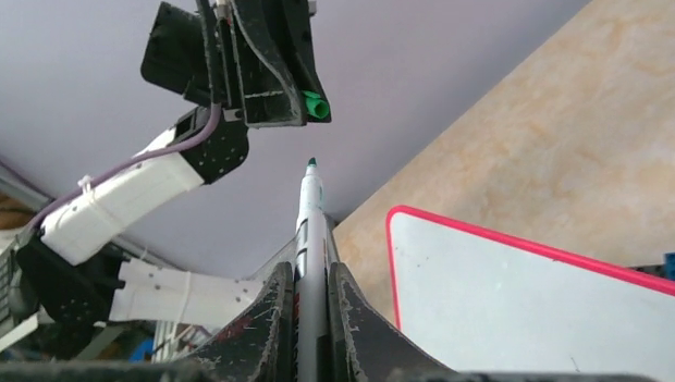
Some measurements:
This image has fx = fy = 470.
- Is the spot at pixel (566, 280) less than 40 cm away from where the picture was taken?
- yes
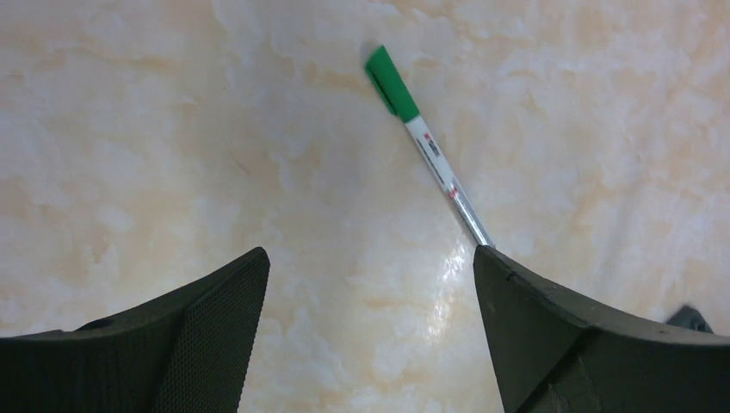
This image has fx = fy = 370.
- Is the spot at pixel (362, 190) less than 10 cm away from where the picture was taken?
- no
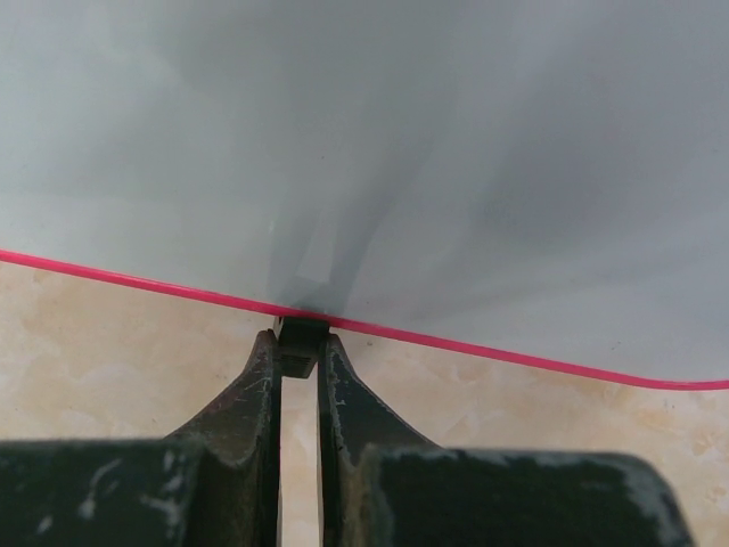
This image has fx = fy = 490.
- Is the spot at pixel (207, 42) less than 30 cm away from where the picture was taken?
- yes
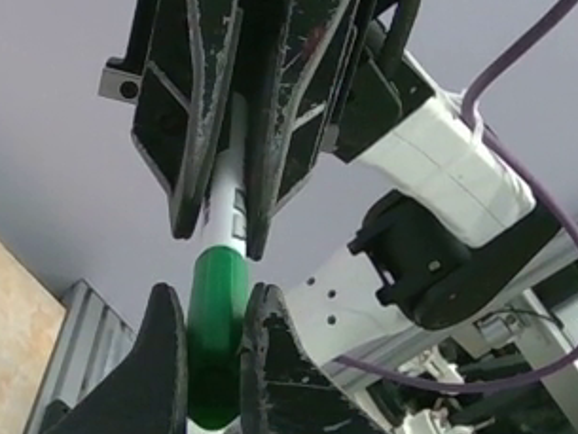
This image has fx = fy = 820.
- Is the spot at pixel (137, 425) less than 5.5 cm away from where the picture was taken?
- no
